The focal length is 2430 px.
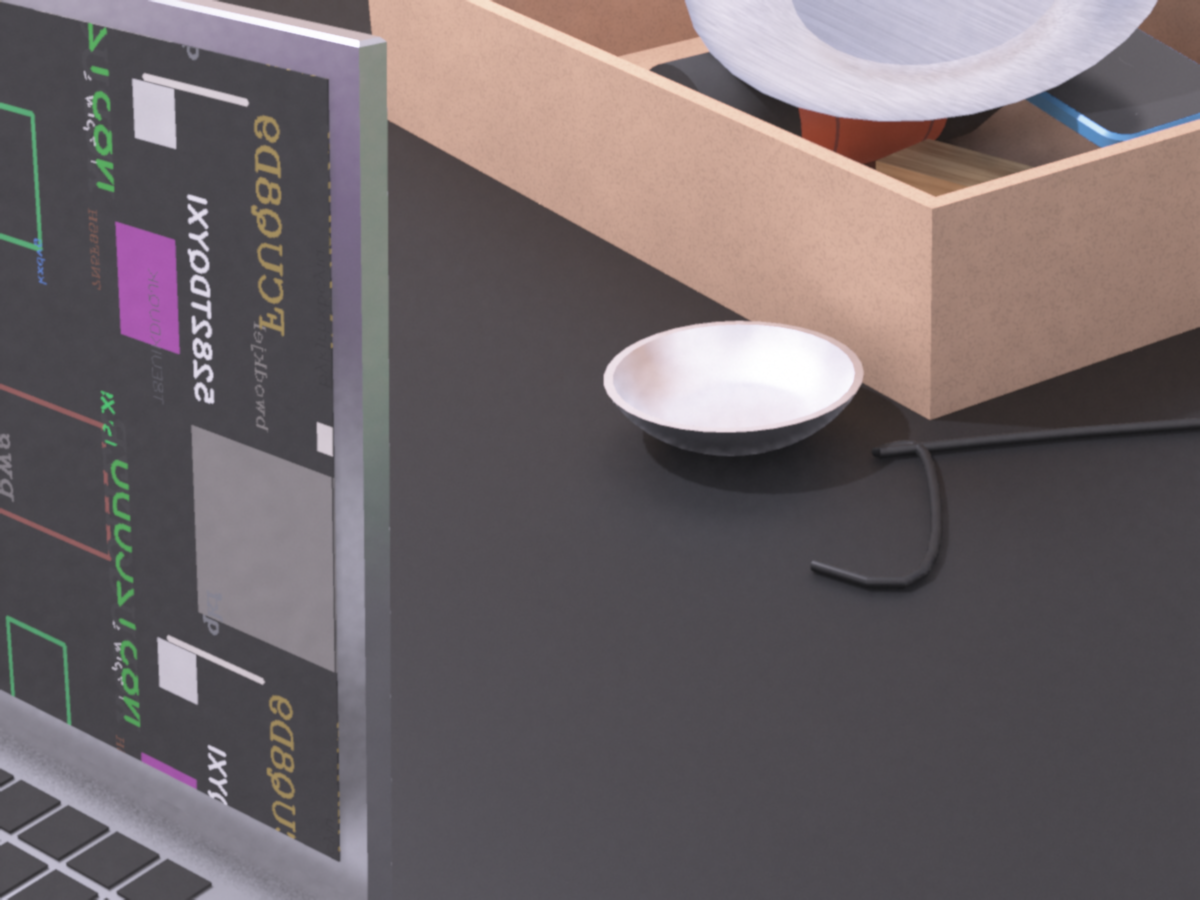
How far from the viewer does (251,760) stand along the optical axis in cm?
58.3

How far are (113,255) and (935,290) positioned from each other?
1.030ft

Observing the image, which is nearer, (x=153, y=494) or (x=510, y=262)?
(x=153, y=494)

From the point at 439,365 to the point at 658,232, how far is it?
0.371ft

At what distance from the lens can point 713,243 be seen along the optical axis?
0.895 meters

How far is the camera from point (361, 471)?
0.530m

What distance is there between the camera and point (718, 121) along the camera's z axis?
2.850 feet

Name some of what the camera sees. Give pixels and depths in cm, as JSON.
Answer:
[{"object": "bowl", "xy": [733, 385], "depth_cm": 82.9}]

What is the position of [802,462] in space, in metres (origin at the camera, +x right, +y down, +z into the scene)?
(0.065, 0.004, 0.785)

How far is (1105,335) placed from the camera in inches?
33.01

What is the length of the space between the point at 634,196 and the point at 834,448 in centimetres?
18.4

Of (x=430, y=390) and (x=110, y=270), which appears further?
(x=430, y=390)

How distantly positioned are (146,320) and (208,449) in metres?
0.033

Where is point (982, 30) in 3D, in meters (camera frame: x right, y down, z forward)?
(0.151, -0.165, 0.957)

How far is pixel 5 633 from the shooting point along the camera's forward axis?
639 mm

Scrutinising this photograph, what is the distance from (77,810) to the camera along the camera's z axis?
0.609m

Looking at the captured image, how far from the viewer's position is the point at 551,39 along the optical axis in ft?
3.140

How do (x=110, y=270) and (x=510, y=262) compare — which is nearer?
(x=110, y=270)
